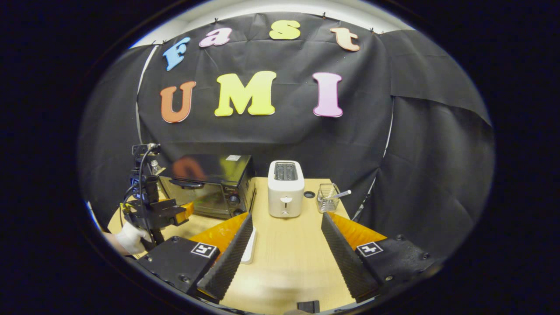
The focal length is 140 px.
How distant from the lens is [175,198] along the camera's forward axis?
0.382 metres

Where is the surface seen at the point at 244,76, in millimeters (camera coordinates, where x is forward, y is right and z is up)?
(624, -209, 540)

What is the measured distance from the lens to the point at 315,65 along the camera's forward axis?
1.878 ft

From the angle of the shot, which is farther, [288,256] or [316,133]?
[316,133]

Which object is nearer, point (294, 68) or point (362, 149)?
point (294, 68)

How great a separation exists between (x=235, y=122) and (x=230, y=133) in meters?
0.075

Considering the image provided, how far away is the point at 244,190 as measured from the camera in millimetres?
395

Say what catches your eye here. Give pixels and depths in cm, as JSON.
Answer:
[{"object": "toaster", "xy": [285, 188], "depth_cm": 39.6}, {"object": "counter", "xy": [288, 245], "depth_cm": 34.3}]

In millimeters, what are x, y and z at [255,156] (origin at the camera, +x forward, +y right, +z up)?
(785, -150, 30)

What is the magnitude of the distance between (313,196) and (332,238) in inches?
18.85

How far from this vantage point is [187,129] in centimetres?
71.5

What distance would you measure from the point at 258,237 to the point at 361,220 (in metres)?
0.880

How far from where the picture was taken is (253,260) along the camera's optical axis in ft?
0.933

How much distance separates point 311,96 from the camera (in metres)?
0.646

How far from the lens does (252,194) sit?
50.8 centimetres

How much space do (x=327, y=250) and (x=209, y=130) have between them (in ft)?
2.842

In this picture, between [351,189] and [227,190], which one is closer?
[227,190]

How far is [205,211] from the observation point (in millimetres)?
406
